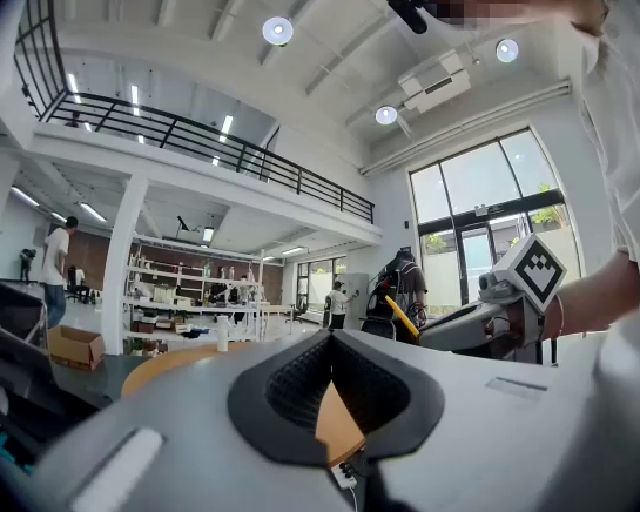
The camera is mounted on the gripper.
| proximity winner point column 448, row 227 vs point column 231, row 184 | Point column 231, row 184. |
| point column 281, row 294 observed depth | 6.57m. |
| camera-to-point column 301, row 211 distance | 3.26m. |
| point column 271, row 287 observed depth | 6.36m. |
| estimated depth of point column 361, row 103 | 3.72m. |
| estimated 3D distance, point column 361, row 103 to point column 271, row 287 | 6.48m. |
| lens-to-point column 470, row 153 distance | 3.20m. |
